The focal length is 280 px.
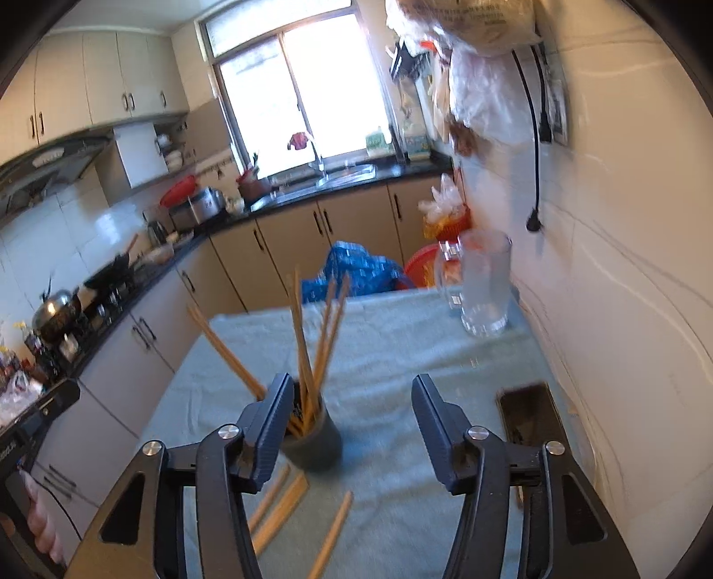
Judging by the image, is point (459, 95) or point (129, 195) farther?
point (129, 195)

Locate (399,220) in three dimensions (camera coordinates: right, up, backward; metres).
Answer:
(0.242, 0.447, -1.338)

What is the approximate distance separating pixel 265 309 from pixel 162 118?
161.5cm

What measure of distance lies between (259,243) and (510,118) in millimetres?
1400

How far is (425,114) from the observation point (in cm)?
121.9

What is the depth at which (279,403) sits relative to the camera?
96mm

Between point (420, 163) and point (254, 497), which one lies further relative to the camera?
point (420, 163)

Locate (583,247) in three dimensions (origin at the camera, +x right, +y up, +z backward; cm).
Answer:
(39.6, 10.3, -33.4)

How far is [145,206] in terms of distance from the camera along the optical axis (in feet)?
4.753

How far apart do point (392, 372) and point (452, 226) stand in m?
0.883

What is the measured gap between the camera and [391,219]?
133.9 cm

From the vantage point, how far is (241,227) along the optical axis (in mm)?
1432

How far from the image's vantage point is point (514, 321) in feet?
1.330

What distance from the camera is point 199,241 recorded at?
1391 millimetres

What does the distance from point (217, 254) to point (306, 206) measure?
2.187 feet

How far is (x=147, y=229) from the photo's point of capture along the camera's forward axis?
1.463m

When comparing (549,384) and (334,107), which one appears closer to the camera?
(549,384)

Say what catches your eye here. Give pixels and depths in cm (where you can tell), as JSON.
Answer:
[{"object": "clear glass pitcher", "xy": [484, 285]}, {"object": "dark phone", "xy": [530, 417], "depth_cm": 26.5}]
